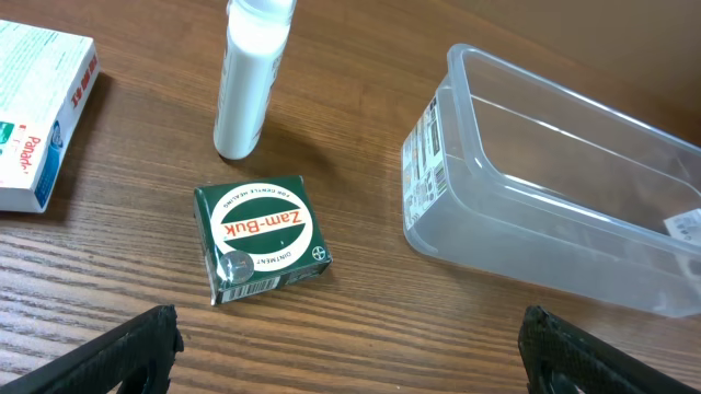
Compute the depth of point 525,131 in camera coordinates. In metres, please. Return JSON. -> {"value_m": 0.285}
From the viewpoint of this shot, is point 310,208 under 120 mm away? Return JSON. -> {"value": false}
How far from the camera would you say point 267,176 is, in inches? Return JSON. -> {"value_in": 9.8}
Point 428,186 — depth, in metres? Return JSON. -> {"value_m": 0.229}
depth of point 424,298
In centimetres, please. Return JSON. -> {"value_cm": 24.1}
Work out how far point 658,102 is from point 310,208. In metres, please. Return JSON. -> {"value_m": 0.801}
